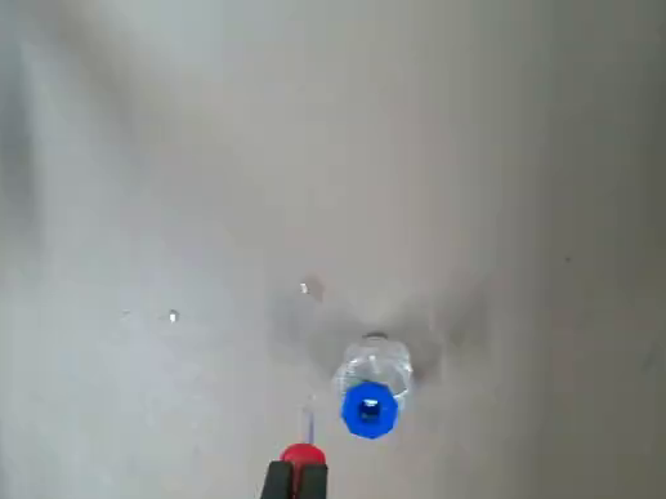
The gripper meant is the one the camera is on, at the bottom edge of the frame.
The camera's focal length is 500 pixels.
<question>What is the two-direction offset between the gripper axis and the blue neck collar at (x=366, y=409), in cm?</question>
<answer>3.3 right, then 2.7 down</answer>
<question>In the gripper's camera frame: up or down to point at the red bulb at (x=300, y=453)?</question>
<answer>up</answer>
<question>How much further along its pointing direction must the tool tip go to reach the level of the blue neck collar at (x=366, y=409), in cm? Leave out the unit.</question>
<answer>16.3</answer>
